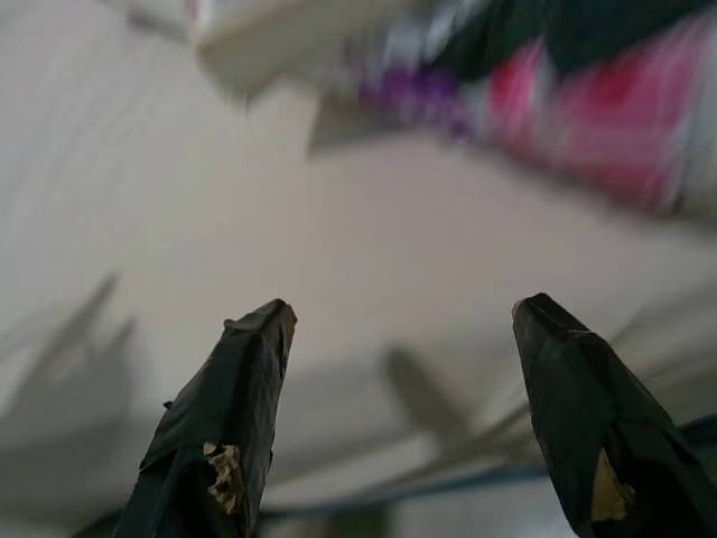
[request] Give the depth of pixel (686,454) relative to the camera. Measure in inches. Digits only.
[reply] 2.4
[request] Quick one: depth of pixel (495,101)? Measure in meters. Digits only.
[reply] 0.138
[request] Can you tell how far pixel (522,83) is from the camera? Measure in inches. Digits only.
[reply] 5.0
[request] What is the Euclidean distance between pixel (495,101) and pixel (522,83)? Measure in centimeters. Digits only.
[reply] 1.2
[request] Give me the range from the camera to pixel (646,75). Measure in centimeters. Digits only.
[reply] 10.4
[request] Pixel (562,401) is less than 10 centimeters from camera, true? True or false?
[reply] True
